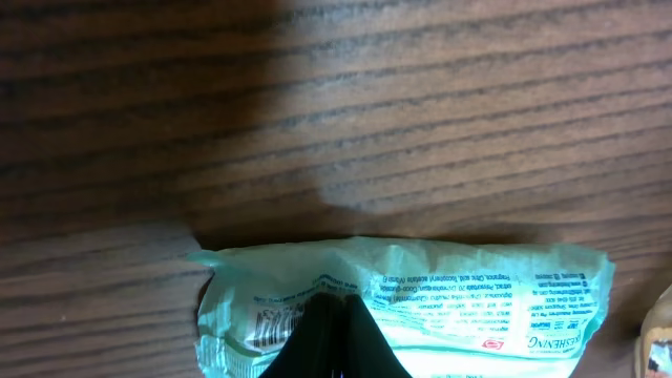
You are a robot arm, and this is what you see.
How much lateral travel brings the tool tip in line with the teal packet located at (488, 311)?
Right: 44 mm
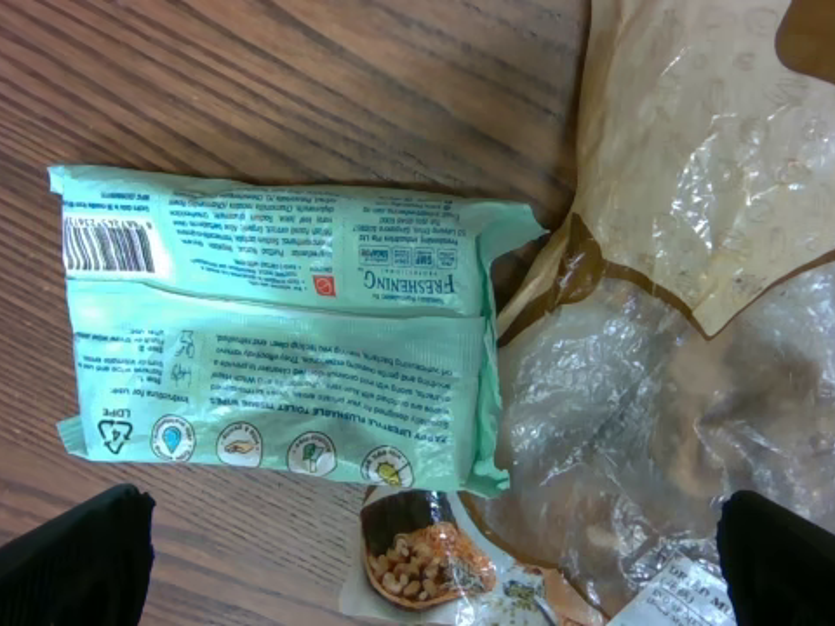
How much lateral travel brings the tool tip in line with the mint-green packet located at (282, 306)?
Left: 39 mm
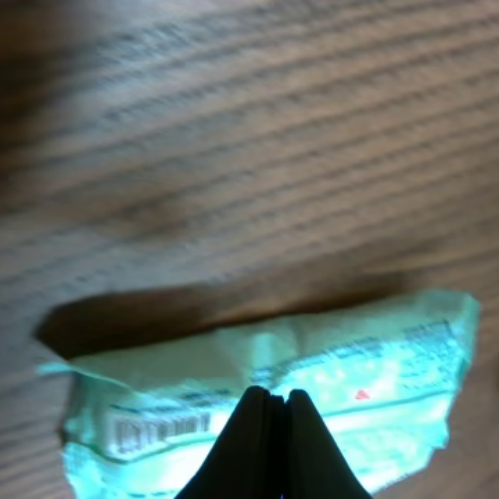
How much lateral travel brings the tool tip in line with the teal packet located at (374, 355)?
Right: 29 mm
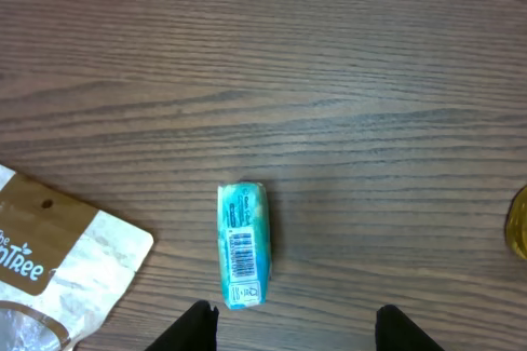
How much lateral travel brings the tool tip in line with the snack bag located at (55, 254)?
Left: 170 mm
